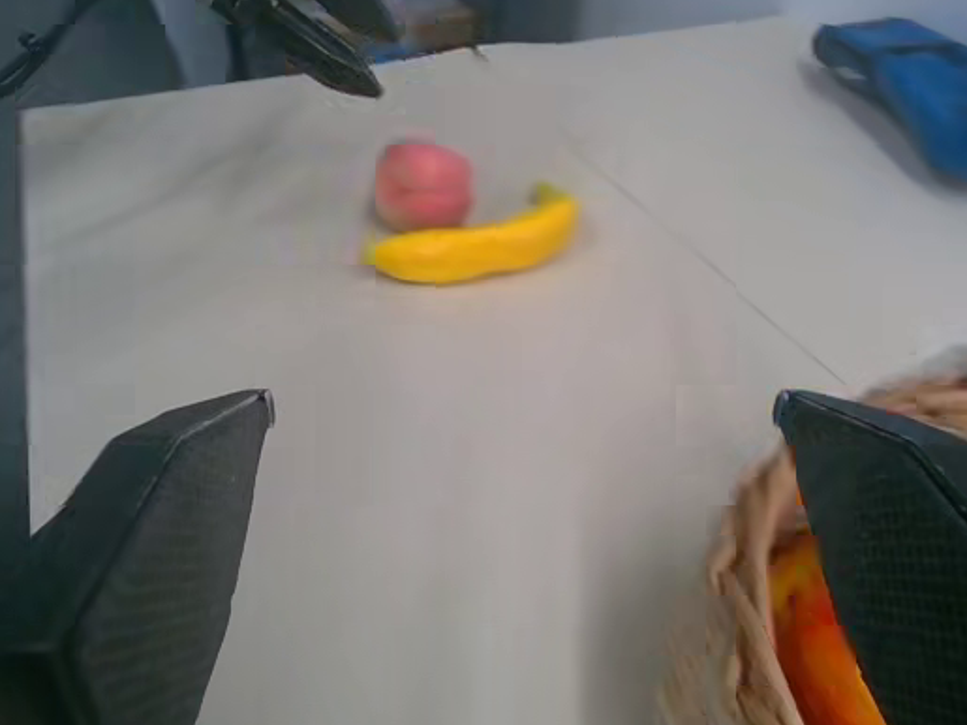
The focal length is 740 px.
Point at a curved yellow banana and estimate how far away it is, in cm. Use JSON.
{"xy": [468, 252], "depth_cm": 42.3}
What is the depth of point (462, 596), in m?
0.285
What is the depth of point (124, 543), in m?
0.061
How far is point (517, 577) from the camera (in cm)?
29.3
